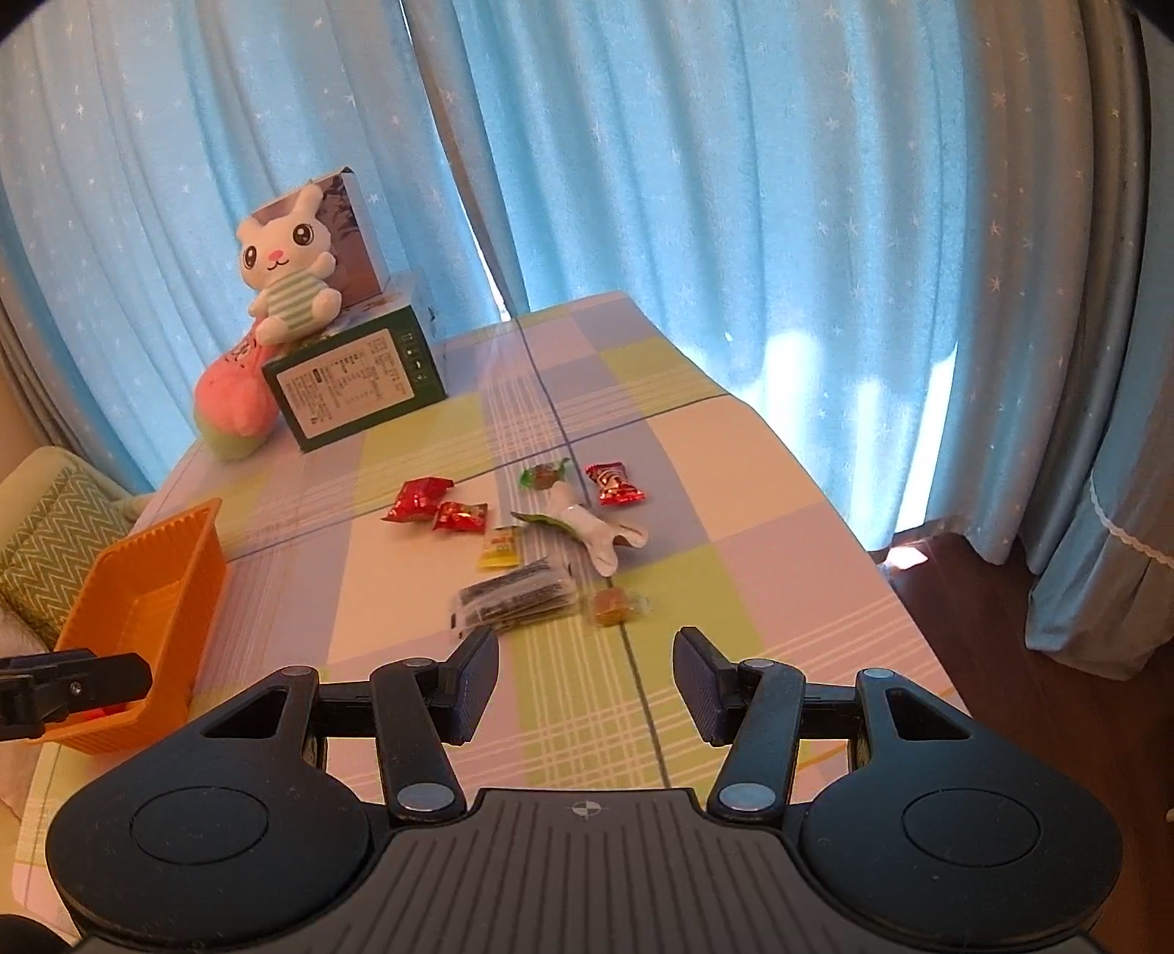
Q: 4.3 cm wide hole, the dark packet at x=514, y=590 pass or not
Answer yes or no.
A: Yes.
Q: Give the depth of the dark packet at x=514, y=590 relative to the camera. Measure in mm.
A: It's roughly 362 mm from the lens.
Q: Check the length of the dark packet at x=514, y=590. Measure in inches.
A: 3.4 in or so.
